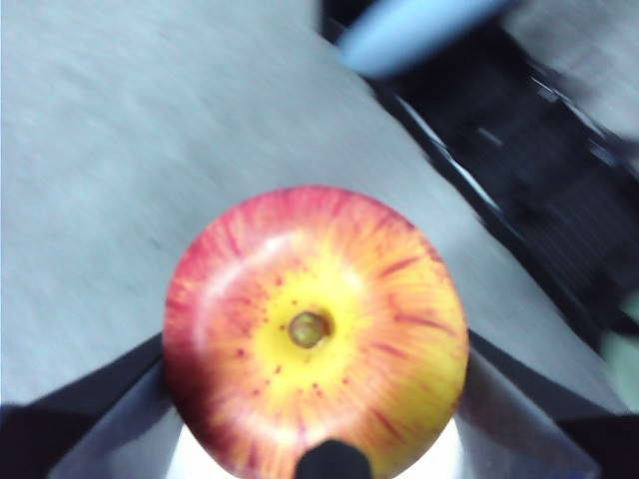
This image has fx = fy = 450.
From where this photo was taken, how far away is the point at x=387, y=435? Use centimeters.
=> 9 cm
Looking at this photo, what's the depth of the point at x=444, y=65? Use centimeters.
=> 35 cm
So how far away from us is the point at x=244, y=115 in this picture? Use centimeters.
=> 36 cm
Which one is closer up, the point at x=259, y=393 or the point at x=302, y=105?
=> the point at x=259, y=393
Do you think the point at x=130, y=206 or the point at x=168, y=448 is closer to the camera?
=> the point at x=168, y=448
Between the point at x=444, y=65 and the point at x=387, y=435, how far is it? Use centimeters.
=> 32 cm
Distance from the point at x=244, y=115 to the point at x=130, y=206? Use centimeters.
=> 11 cm
